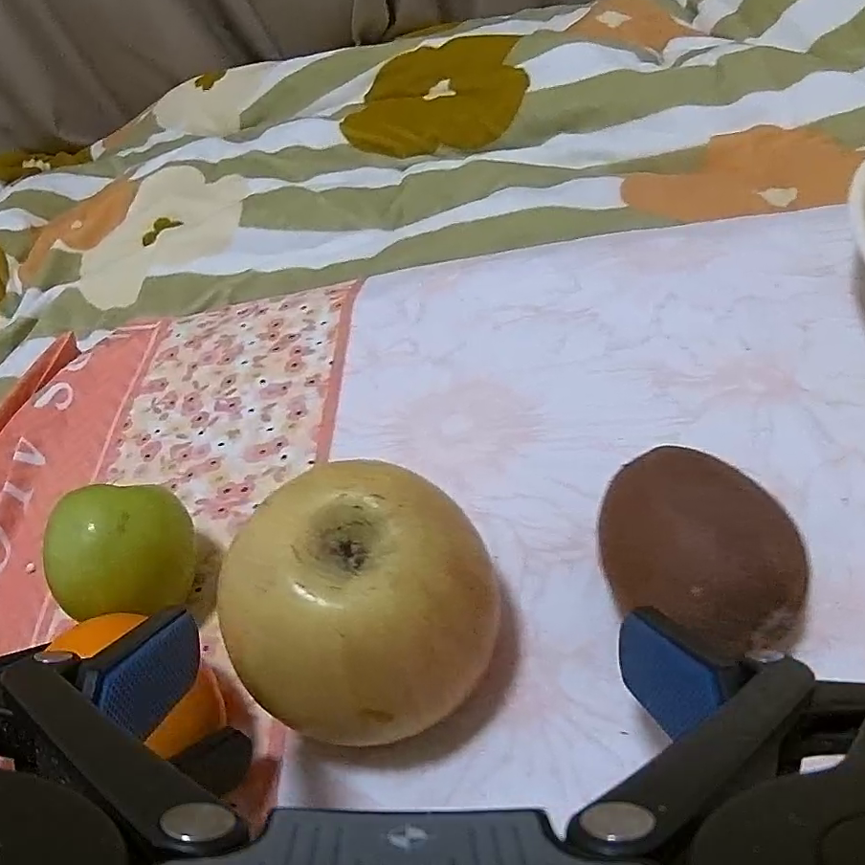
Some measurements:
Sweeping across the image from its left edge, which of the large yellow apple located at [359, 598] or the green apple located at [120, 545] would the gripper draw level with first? the green apple
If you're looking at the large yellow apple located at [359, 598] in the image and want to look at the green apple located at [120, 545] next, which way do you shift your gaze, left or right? left
